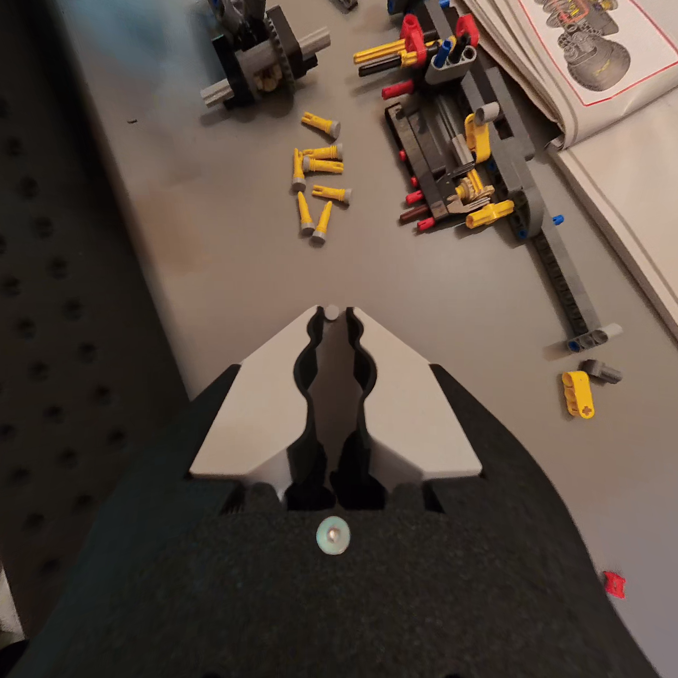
Looking through the camera, the spot at (26,618) is about 13 centimetres away.
The distance from the camera to the spot at (349,585) is 4 centimetres.
Of the spot at (578,219) and the spot at (16,454), nearest the camera position is the spot at (16,454).
The Euclidean distance from the spot at (349,585) to the spot at (19,27) measures 28 centimetres.
The spot at (19,27) appears at a camera distance of 15 centimetres.
The 3D distance between the spot at (514,288) and the spot at (16,454) comes to 26 centimetres.
From the viewpoint of this photo, the spot at (514,288) is 15 centimetres away.
